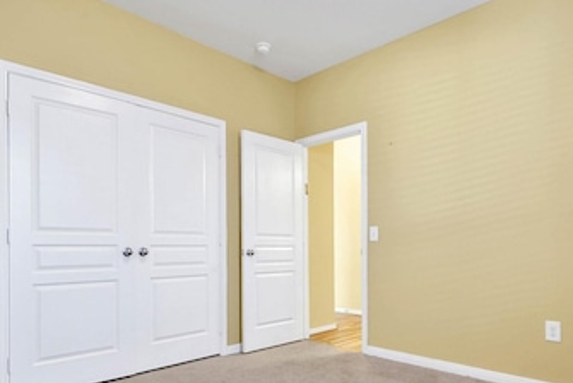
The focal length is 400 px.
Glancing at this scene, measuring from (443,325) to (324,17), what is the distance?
242 centimetres

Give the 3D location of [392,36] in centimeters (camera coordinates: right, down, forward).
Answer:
(86, -118, 341)

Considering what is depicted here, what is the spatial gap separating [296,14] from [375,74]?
86 cm

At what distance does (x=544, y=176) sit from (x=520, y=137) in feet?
1.00

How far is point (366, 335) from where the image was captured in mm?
3266

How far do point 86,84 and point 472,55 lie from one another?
2.64 metres

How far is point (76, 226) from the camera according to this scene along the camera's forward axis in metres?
2.64

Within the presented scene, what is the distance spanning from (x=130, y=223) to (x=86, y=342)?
0.86 m

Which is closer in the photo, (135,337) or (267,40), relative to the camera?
(135,337)

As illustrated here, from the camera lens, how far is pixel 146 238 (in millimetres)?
2970

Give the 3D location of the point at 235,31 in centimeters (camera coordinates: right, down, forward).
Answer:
(-39, -119, 338)

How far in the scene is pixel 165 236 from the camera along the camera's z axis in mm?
3082

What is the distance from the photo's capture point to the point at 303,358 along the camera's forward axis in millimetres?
3143

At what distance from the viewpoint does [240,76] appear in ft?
12.6

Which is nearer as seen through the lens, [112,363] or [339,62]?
[112,363]

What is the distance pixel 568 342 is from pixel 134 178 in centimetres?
304

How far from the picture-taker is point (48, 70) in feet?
8.99

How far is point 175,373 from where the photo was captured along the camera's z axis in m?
2.78

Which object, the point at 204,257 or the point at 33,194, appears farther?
the point at 204,257

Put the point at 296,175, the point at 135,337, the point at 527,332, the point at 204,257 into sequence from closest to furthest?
the point at 527,332
the point at 135,337
the point at 204,257
the point at 296,175

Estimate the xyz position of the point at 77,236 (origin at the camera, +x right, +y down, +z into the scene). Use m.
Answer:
(-1.35, 0.32, 2.64)

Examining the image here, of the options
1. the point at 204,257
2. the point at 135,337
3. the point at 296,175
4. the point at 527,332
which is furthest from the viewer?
the point at 296,175

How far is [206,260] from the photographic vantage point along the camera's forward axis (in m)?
3.31
